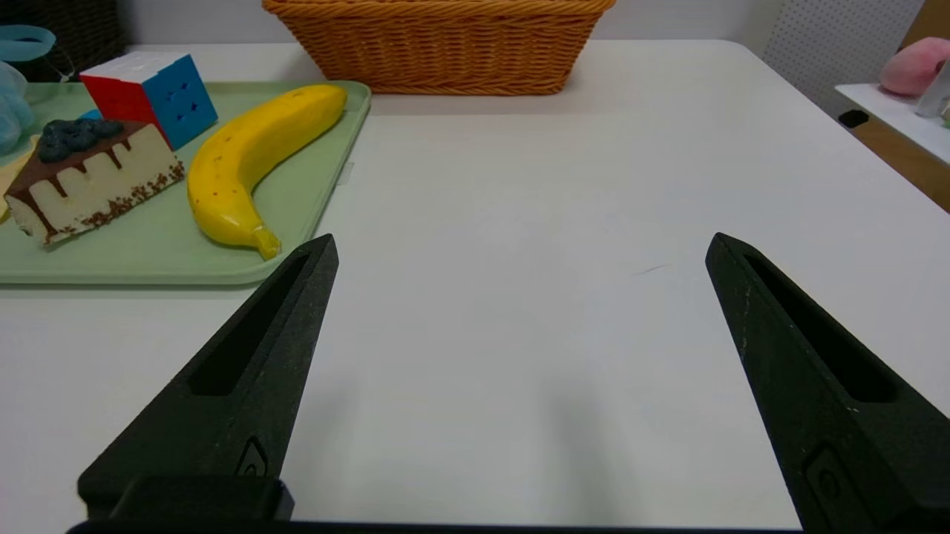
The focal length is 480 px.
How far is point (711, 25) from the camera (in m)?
0.564
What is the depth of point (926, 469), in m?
0.066
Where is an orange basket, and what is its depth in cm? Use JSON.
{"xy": [424, 47], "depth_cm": 41.0}
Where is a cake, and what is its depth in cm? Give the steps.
Location: (104, 162)
Opposite edges: (57, 121), (114, 218)
Size in pixels = √((114 − 57)² + (218 − 121)²) = 113 px
Actual size ≈ 6.7 cm
Distance = focal length × actual size / size in pixels = 480 × 6.7 / 113 = 28.5 cm
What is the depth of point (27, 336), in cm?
23.6
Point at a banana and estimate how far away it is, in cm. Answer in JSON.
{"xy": [255, 142], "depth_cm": 32.8}
